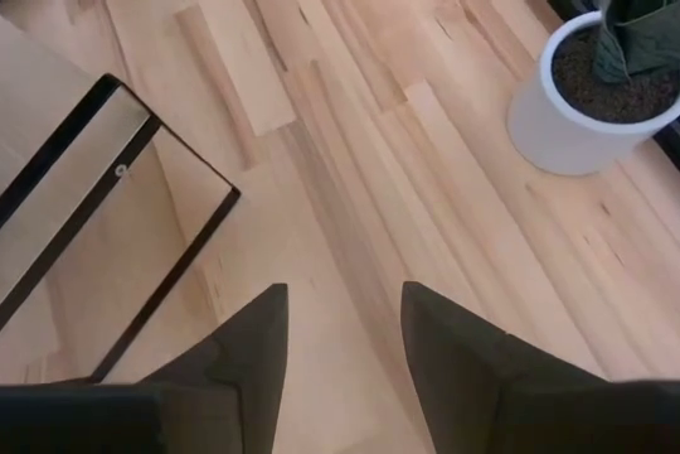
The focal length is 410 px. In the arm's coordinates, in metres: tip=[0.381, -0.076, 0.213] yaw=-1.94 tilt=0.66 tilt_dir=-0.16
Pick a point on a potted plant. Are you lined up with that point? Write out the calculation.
Potted plant: pixel (610, 88)
Spot straight below the gripper: (370, 333)
Offset right in the image ~ 0.168 m
Offset up in the image ~ 0.154 m
Image right, in the arm's axes = (cos(yaw), sin(yaw)) = (cos(-1.94), sin(-1.94)) = (-0.361, -0.933)
Image up, in the arm's axes = (-sin(yaw), cos(yaw)) = (0.933, -0.361)
Move = offset right * image right + offset up * image up = 0.168 * (-0.361, -0.933) + 0.154 * (0.933, -0.361) = (0.083, -0.212) m
Target = tip + move = (0.381, -0.076) + (0.083, -0.212) = (0.464, -0.288) m
Distance to move = sqrt(0.083**2 + (-0.212)**2) = 0.228 m
Lined up (within 0.02 m)? 0.228 >= 0.02, so no
